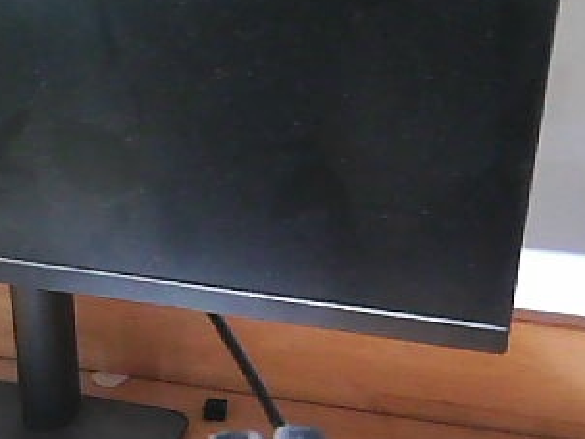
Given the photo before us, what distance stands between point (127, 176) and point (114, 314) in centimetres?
26.2

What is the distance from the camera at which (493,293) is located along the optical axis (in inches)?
15.76

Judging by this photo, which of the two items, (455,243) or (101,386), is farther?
(101,386)

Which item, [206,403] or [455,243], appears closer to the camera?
[455,243]

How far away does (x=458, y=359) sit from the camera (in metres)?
0.618

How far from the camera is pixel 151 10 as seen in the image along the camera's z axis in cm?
39.3

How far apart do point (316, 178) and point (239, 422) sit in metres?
0.275

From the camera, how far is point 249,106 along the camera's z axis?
39.8cm

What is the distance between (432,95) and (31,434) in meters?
0.354

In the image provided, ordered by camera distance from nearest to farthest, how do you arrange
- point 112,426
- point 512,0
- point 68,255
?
point 512,0, point 68,255, point 112,426

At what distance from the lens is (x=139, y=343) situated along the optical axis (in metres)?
0.666

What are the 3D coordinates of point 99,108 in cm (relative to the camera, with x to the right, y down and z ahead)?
(-8.3, -4.8, 41.2)

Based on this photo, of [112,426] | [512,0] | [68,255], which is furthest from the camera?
[112,426]

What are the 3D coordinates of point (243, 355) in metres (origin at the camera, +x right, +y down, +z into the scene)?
(-0.026, 0.072, 0.497)

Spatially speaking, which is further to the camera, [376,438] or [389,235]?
[376,438]

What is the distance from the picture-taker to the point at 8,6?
0.406m

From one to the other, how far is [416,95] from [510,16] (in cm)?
4.5

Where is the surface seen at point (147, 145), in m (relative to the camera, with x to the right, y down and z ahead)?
(-0.063, -0.032, 0.413)

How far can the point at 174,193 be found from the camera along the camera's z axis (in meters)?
0.417

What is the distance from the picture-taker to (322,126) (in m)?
0.394

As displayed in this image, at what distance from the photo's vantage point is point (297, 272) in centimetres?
41.7

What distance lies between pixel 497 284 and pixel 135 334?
33.3 centimetres

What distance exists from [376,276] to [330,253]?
0.022 meters
